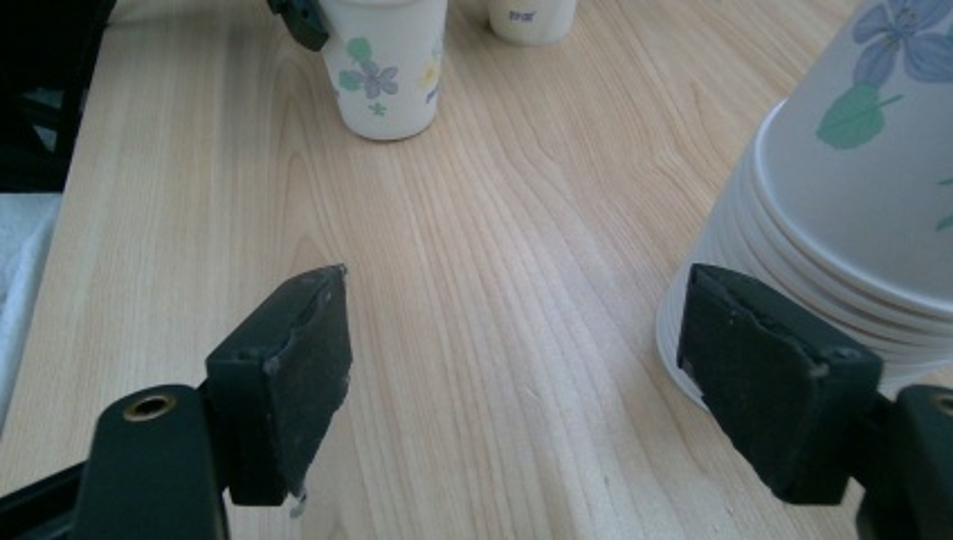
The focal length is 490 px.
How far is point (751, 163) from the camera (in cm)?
12.3
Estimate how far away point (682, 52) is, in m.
0.29
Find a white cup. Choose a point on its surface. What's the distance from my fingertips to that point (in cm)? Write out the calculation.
Where the fingertips would meet: at (513, 298), depth: about 11.2 cm
White cup: at (383, 50), depth: about 21.6 cm
Ahead = object depth - fingertip depth = 21.6 - 11.2 = 10.4 cm
Right of the fingertips: about -5.0 cm
Down from the fingertips: about -10.3 cm
Straight-line distance = sqrt(ahead^2 + right^2 + down^2) = sqrt(10.4^2 + (-5.0)^2 + (-10.3)^2) = 15.5 cm
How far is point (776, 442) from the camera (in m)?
0.07
